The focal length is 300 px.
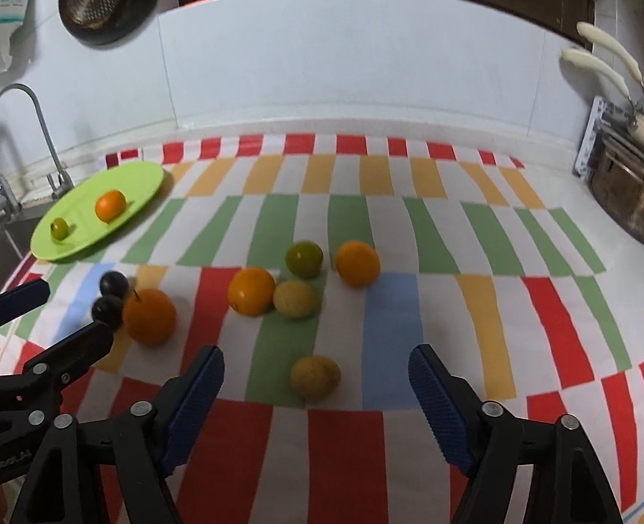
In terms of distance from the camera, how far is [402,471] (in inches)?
4.97

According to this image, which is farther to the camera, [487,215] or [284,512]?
[487,215]

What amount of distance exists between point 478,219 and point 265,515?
31.3cm

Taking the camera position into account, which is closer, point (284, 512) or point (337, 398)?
point (284, 512)

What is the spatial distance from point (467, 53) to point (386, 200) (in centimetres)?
27.7

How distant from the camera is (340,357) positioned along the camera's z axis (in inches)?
7.10

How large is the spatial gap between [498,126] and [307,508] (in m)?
0.526

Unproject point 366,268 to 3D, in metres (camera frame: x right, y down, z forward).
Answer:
(0.031, 0.005, 0.206)

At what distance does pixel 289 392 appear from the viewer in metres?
0.164

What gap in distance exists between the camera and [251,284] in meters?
0.193

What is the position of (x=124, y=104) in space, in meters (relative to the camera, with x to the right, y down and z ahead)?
(-0.335, -0.272, 0.376)

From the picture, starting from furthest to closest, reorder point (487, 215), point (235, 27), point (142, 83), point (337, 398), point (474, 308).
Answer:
point (142, 83), point (235, 27), point (487, 215), point (474, 308), point (337, 398)

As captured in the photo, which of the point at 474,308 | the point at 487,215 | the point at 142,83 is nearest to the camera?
the point at 474,308

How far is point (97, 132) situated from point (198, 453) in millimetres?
568

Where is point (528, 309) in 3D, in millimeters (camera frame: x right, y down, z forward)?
(168, 38, 198)

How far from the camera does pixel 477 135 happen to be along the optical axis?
0.392 meters

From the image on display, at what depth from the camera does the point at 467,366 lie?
169mm

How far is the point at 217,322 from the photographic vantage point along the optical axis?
201 millimetres

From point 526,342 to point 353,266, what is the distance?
14.3 cm

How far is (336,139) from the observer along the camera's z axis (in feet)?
1.340

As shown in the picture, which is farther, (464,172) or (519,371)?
(464,172)

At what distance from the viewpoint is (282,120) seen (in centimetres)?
40.2

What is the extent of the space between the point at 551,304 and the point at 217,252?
29.8 cm
